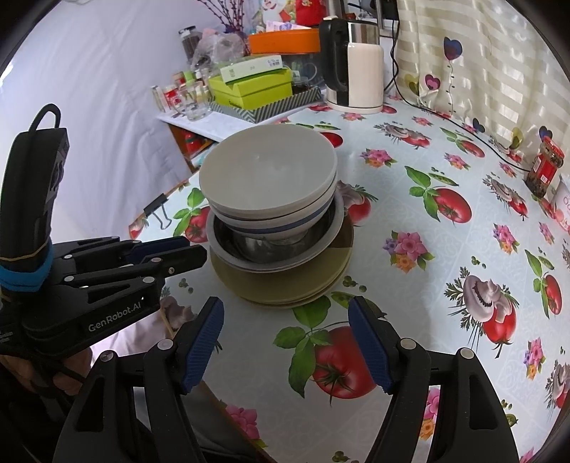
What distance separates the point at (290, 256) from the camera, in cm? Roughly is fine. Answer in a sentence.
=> From the viewpoint of this photo, the point at (290, 256) is 17 cm away.
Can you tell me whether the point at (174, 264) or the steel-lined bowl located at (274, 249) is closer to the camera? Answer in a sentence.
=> Out of the point at (174, 264) and the steel-lined bowl located at (274, 249), closest to the camera is the point at (174, 264).
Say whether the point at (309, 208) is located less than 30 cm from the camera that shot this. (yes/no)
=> Yes.
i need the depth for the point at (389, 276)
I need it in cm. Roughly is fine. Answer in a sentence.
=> From the lens, the point at (389, 276) is about 20 cm away.
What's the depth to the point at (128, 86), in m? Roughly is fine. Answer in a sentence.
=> From the viewpoint of this photo, the point at (128, 86) is 0.59 m away.
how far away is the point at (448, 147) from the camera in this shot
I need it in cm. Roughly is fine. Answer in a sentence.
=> The depth of the point at (448, 147) is 32 cm.
